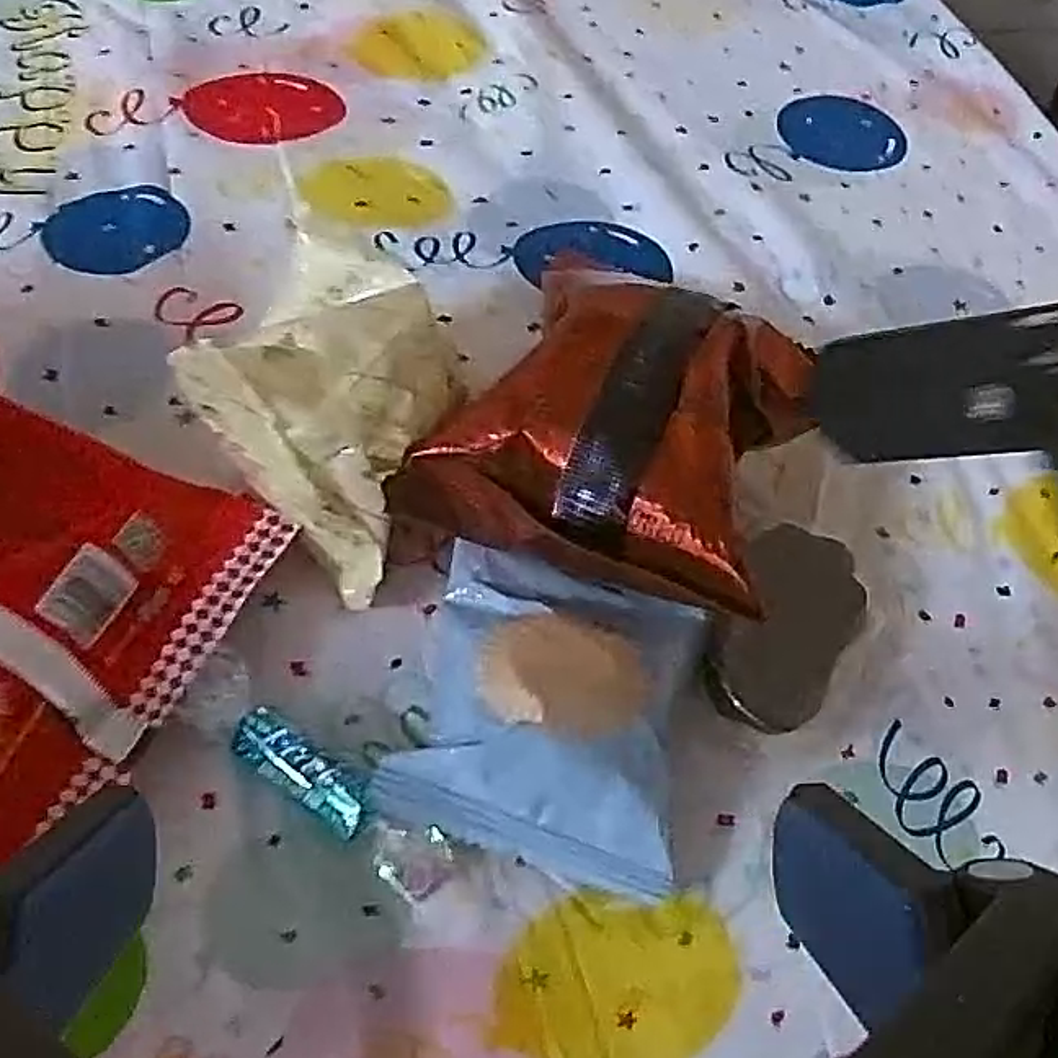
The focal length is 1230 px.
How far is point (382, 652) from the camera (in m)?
0.249
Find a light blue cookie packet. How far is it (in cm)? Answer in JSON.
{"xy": [559, 717], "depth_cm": 22.1}
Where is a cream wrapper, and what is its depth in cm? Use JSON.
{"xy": [317, 404], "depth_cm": 23.1}
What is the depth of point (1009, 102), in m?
0.405
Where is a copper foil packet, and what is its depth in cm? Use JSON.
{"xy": [613, 440], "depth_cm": 23.1}
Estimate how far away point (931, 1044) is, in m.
0.071
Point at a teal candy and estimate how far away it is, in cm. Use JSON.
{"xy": [299, 769], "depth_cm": 22.3}
